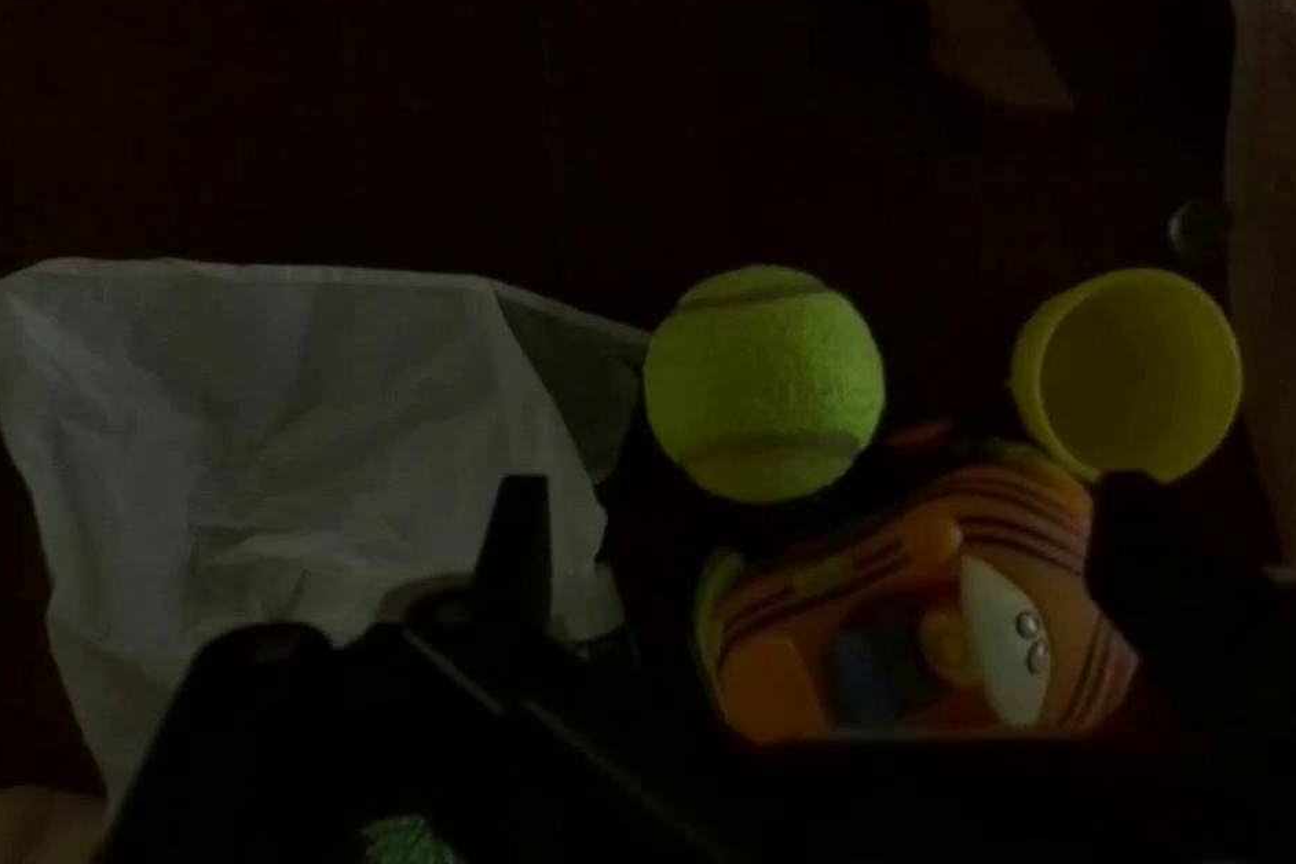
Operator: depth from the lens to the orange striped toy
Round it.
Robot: 0.27 m
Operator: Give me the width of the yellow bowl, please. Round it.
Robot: 0.06 m
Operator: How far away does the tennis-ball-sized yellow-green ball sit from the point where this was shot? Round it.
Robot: 0.25 m
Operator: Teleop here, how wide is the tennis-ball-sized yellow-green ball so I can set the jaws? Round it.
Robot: 0.06 m
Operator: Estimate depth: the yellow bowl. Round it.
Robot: 0.29 m
